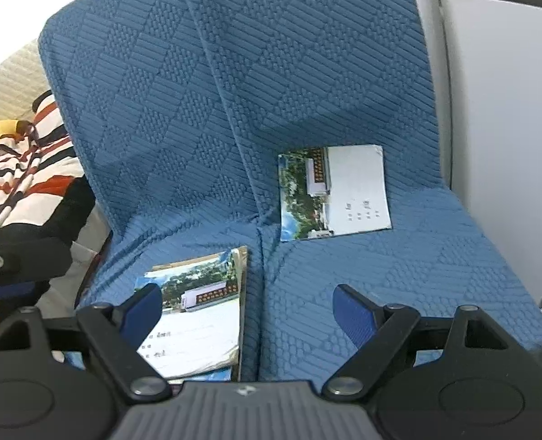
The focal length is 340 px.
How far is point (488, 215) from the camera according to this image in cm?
52.0

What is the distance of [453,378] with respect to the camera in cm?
5.6

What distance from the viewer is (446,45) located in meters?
0.478

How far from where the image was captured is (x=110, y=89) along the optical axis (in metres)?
0.528

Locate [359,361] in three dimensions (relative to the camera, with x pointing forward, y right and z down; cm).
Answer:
(6.6, 1.9, 3.0)

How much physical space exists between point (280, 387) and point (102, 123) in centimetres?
63.6

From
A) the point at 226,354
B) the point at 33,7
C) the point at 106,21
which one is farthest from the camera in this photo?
the point at 33,7

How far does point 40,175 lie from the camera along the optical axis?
729mm

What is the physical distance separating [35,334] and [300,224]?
20.14 inches

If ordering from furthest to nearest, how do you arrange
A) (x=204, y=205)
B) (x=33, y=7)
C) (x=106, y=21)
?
1. (x=33, y=7)
2. (x=204, y=205)
3. (x=106, y=21)

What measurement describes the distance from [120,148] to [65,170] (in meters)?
0.233

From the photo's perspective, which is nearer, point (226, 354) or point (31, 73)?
point (226, 354)

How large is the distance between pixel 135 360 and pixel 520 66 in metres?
0.485

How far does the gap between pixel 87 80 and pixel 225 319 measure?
0.496 meters

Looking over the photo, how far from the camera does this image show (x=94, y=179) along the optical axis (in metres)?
0.622

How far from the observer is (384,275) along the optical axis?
1.404 feet

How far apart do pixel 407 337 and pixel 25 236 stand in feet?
2.157

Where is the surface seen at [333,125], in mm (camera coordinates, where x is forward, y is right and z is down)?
(516, 102, -151)

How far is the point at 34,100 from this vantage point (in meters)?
1.317

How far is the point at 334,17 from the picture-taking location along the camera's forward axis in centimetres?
42.2

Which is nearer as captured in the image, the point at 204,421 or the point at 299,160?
the point at 204,421

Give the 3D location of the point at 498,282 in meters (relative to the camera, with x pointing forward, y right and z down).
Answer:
(0.355, 0.294, 0.080)

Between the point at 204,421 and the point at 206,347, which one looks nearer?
the point at 204,421
